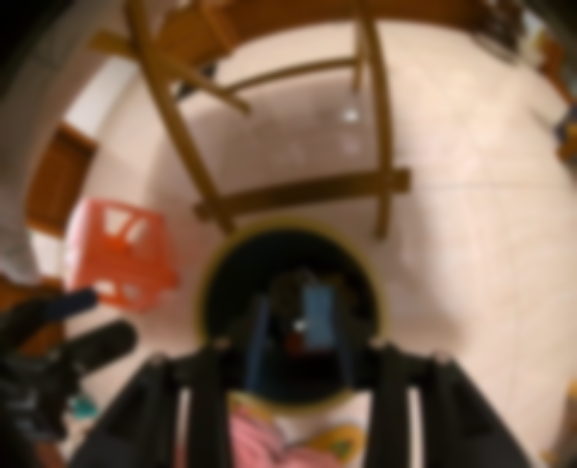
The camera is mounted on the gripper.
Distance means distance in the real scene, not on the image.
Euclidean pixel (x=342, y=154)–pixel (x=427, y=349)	513 millimetres.
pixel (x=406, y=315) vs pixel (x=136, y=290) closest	Pixel (x=406, y=315).
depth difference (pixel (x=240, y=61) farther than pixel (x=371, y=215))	280 millimetres.
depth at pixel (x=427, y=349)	389 millimetres.
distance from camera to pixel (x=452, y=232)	424 millimetres.
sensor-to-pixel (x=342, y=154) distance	529 millimetres.
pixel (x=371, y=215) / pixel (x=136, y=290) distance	733 millimetres.
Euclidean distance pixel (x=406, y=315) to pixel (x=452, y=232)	220 millimetres.
